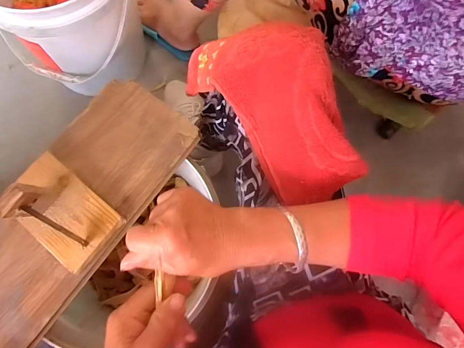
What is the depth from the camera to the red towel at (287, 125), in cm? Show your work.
Edges: (245, 29), (304, 204)
Physical span across the line of sight ~ 23.2 cm
Span in pixels = sqrt((304 - 245)**2 + (204 - 29)**2) = 185 px
Focal length ~ 320 px
Distance from the camera = focal length * physical span / span in pixels = 320 * 23.2 / 185 = 40.1 cm
